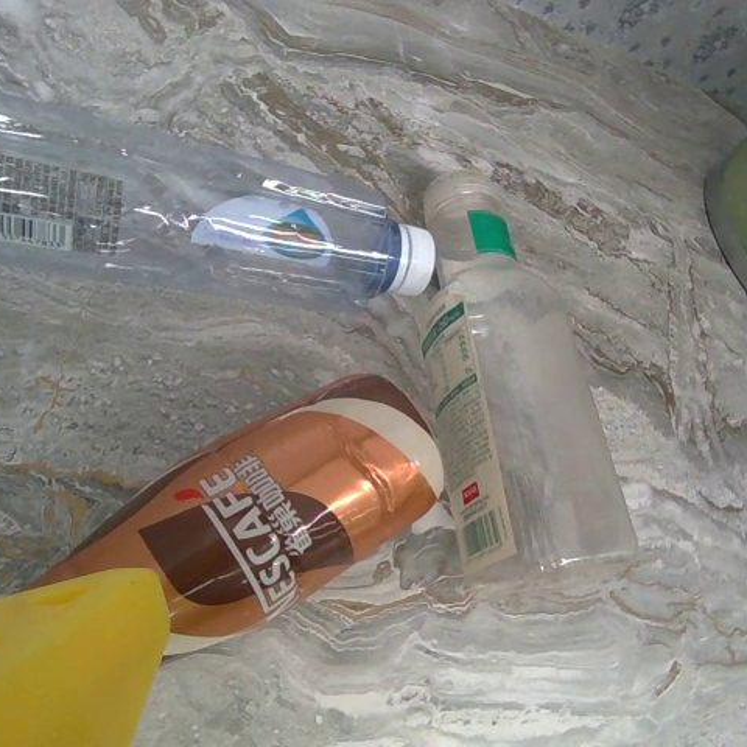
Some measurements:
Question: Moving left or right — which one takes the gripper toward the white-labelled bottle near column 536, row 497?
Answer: Right.

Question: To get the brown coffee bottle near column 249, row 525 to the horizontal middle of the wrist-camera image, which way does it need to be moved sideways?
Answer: Right.

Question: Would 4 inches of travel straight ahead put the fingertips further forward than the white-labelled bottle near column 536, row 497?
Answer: No.

